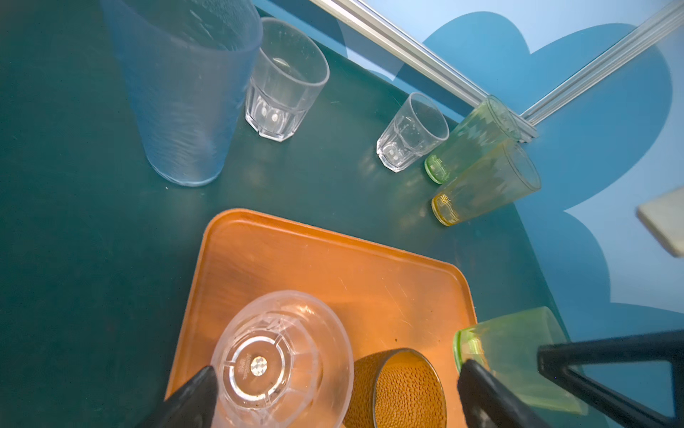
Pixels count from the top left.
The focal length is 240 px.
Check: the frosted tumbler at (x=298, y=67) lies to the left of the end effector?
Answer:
Yes
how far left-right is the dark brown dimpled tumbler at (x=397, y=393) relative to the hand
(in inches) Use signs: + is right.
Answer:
2.2
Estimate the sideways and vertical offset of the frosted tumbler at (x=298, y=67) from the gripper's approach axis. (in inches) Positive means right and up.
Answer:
[-1.7, 5.0]
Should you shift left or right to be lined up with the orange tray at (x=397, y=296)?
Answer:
right
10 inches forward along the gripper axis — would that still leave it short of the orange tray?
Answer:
No
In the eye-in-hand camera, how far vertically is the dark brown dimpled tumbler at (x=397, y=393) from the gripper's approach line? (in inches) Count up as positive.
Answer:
-4.9
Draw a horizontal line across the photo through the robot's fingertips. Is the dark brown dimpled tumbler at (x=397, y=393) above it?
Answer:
No
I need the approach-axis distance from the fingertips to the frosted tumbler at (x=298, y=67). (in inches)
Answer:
11.2
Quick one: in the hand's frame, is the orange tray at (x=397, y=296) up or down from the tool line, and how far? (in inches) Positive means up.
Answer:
-4.6
